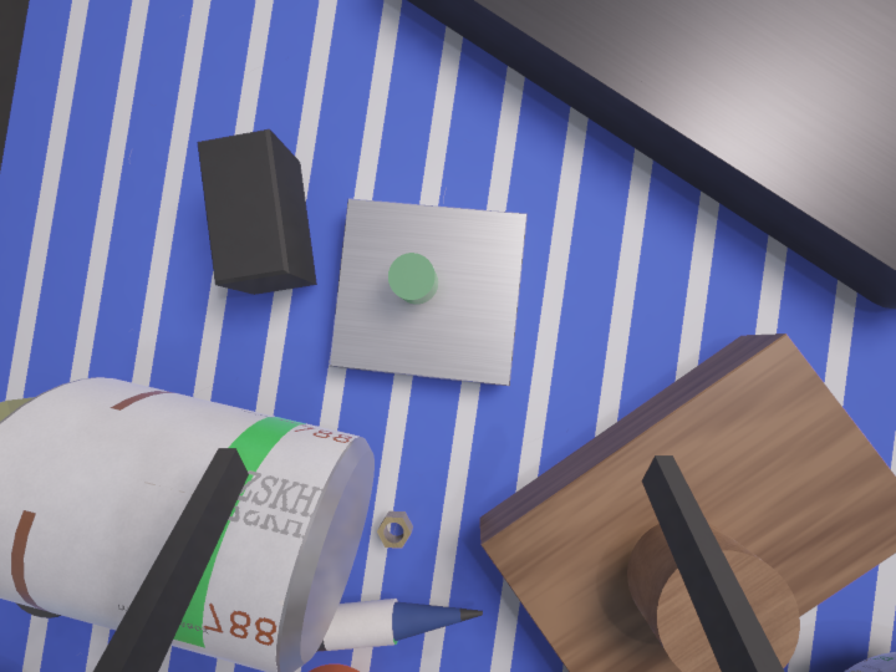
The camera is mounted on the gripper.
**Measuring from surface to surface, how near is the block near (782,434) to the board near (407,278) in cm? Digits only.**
4.1

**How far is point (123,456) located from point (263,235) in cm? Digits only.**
8.5

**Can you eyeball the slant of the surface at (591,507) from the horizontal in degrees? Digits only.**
0

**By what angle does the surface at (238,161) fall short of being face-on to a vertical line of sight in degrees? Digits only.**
0

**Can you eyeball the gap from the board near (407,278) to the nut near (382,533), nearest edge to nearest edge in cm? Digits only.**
6.1

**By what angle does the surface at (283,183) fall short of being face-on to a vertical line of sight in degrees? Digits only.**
89

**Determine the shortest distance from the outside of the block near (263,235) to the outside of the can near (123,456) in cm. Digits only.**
4.4

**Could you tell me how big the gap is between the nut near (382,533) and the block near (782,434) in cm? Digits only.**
2.9

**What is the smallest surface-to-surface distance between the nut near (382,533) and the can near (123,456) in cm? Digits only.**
0.6

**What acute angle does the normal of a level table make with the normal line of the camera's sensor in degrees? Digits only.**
4

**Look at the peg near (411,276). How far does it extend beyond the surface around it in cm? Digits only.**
1.6

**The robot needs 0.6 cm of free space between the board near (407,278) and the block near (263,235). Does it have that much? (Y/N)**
Y.

